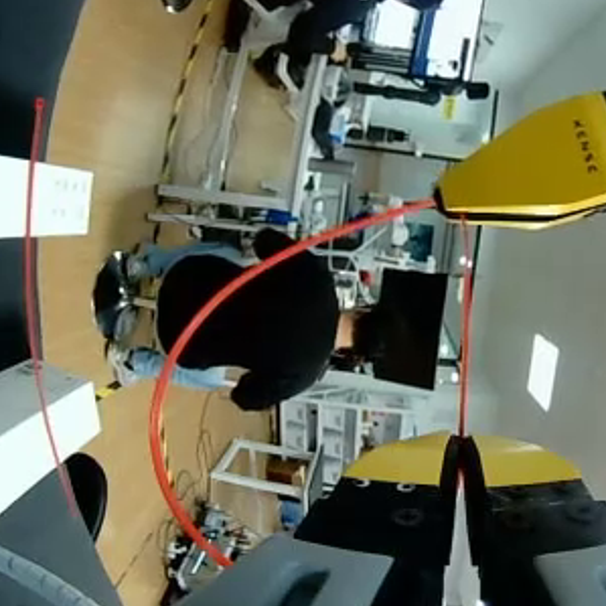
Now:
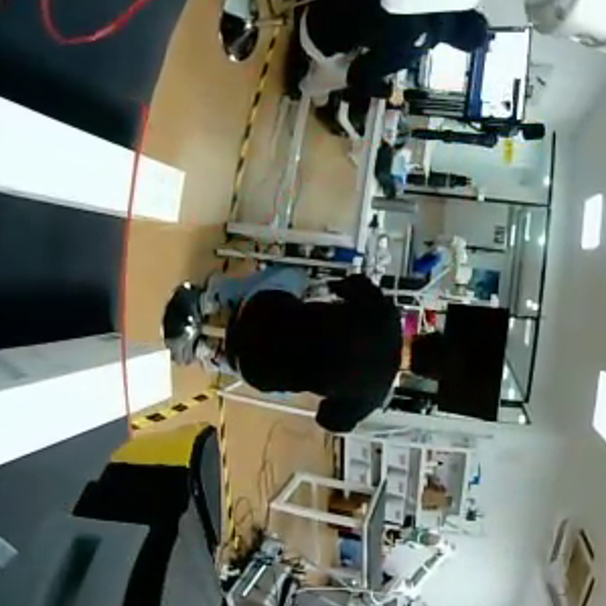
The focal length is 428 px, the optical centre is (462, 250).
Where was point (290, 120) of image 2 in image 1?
[227, 74]
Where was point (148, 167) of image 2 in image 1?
[49, 177]
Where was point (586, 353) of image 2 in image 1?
[522, 315]
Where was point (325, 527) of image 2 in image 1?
[265, 494]
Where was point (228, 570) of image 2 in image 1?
[175, 548]
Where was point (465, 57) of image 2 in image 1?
[413, 13]
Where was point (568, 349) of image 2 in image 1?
[503, 310]
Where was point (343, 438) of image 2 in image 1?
[278, 403]
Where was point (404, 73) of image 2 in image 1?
[348, 28]
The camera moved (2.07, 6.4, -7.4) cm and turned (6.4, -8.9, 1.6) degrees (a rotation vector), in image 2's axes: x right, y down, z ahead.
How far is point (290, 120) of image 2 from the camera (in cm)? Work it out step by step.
Same point in image 1: (227, 74)
Lens distortion: too large to triangulate
Depth ≈ 249.8 cm
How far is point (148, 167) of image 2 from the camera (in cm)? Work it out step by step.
Same point in image 1: (49, 177)
Lens distortion: too large to triangulate
Depth ≈ 35.2 cm
